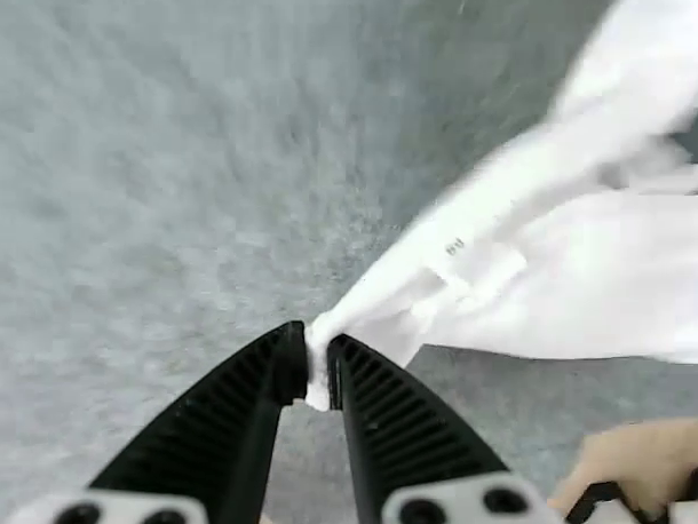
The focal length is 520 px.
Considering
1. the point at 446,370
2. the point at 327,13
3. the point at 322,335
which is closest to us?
the point at 322,335

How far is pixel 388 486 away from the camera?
0.083 metres

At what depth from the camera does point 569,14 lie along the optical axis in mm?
183

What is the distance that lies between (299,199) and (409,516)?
0.485 feet

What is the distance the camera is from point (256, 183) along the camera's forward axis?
20.4 cm

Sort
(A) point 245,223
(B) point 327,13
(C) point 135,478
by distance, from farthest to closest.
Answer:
(A) point 245,223
(B) point 327,13
(C) point 135,478

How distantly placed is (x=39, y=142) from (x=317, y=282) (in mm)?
121

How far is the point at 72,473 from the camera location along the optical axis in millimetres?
254

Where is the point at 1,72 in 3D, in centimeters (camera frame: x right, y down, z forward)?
(-12.6, -6.9, 18.5)

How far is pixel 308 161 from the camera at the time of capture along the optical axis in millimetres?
200

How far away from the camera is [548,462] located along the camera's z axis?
0.260 m

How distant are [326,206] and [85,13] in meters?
0.109

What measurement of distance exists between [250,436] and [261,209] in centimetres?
12.7

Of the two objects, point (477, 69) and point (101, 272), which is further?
point (101, 272)

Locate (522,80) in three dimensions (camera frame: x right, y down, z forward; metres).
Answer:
(0.063, -0.066, 0.192)

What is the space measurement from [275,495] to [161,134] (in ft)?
0.597

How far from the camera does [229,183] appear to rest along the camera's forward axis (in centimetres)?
20.4

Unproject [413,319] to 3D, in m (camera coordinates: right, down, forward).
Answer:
(0.021, 0.019, 0.174)

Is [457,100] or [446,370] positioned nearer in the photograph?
[457,100]

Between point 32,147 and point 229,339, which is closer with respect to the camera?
point 32,147

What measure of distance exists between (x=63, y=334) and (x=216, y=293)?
7.2 cm

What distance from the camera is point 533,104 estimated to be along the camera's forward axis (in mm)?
195

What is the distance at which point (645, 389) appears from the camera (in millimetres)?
249
